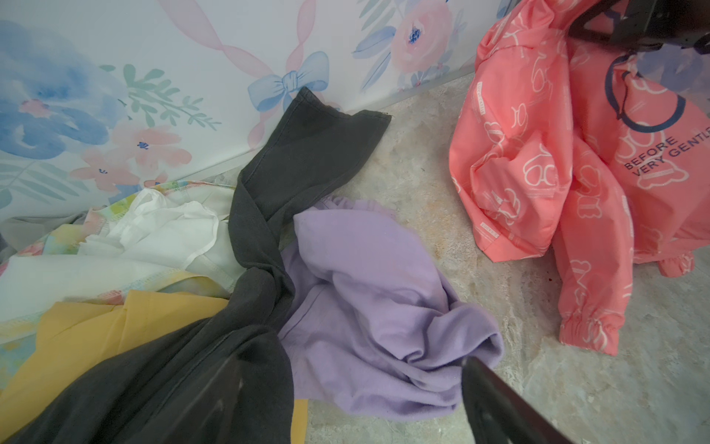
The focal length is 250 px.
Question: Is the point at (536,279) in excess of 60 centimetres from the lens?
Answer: No.

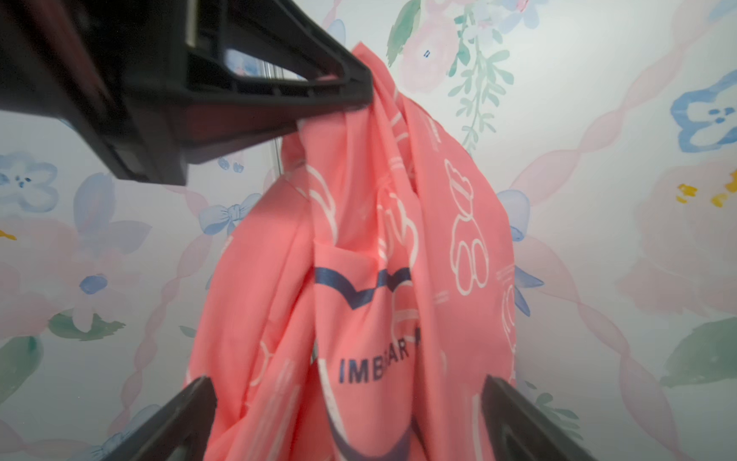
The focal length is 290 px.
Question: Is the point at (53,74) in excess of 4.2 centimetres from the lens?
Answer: Yes.

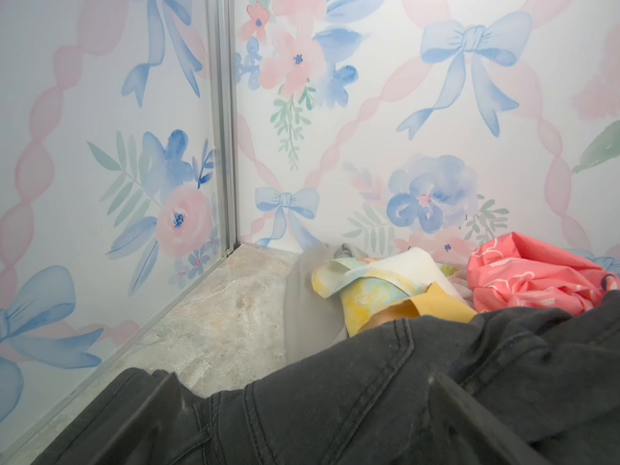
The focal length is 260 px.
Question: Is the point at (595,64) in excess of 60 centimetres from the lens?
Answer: No.

